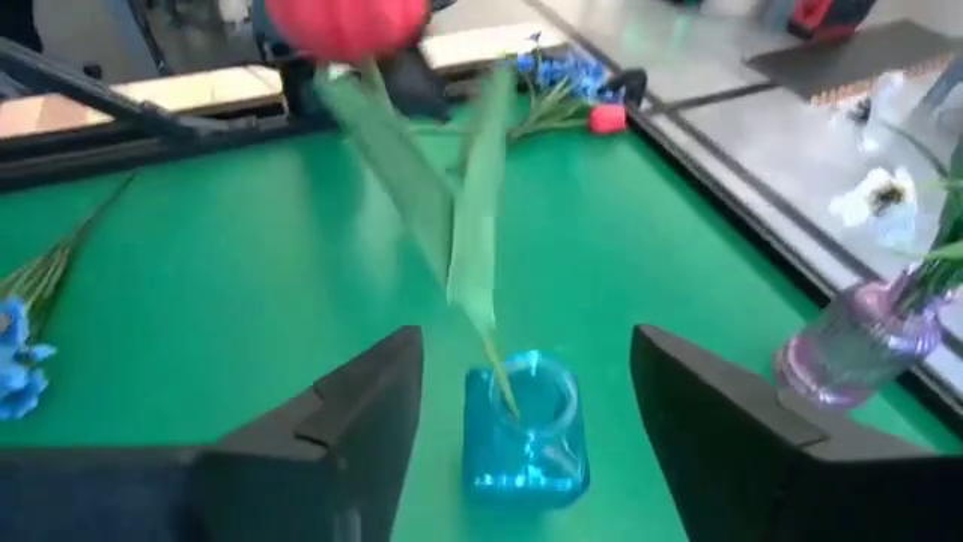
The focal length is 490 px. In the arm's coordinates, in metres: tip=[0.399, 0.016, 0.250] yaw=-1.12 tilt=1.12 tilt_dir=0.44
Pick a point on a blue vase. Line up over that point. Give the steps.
Blue vase: pixel (522, 453)
Going straight down, the gripper lands: below the image
Error right in the image ≈ 0.012 m
Error up in the image ≈ 0.042 m
Image right, in the arm's axes = (cos(yaw), sin(yaw)) = (cos(-1.12), sin(-1.12)) = (0.436, -0.900)
Image up, in the arm's axes = (-sin(yaw), cos(yaw)) = (0.900, 0.436)
Move = error right × image right + error up × image up = 0.012 × (0.436, -0.900) + 0.042 × (0.900, 0.436) = (0.043, 0.008) m
New position = tip + move = (0.399, 0.016) + (0.043, 0.008) = (0.442, 0.024) m
Length of the move = √(0.043² + 0.008²) = 0.044 m
Lined up before the move (within 0.02 m)? 0.044 ≥ 0.02, so no
